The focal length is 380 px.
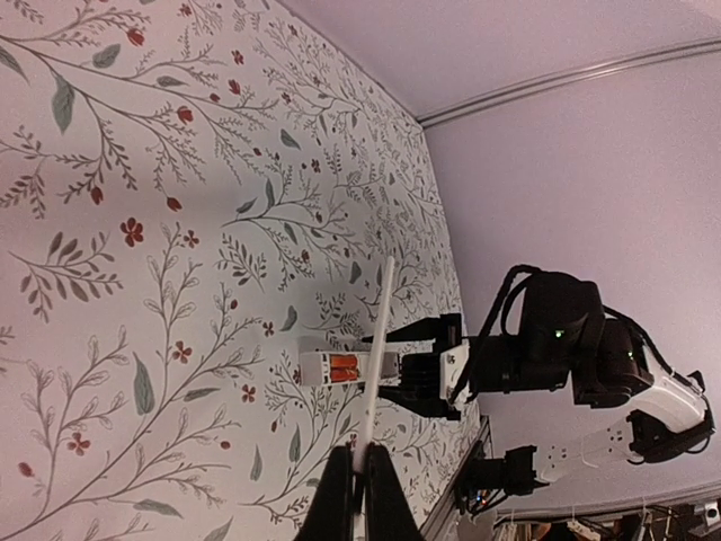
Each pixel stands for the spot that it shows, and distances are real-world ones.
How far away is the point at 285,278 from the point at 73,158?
0.636 feet

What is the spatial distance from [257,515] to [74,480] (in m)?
0.137

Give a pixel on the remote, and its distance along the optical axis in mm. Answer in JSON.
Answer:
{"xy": [321, 367], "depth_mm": 304}

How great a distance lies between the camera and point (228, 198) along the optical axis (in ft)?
0.920

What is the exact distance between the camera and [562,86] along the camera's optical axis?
0.753 metres

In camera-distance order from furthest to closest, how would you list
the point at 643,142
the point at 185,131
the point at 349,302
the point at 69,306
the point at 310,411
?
the point at 643,142, the point at 349,302, the point at 310,411, the point at 185,131, the point at 69,306

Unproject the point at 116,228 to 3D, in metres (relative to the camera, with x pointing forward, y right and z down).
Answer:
(0.192, -0.139, -0.021)

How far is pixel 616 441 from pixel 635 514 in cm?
47.3

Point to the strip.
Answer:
(375, 361)

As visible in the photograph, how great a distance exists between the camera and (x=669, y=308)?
0.639 m

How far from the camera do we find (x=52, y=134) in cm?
16.0

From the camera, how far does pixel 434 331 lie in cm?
35.4

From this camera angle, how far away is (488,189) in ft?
2.759

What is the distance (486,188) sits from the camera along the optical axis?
0.844 metres

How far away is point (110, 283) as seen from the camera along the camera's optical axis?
0.184 metres

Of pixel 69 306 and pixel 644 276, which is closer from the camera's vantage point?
pixel 69 306

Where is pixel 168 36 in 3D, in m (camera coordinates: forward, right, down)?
(0.244, -0.150, -0.182)

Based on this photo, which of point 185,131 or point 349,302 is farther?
point 349,302

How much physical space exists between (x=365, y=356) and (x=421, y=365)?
10.4cm
